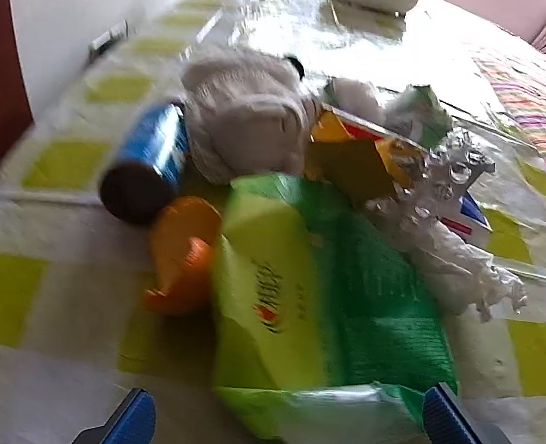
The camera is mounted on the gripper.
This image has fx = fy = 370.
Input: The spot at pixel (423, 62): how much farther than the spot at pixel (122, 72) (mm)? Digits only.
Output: 173
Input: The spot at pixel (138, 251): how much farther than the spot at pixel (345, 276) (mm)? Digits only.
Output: 32
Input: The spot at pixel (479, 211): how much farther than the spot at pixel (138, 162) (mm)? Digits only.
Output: 29
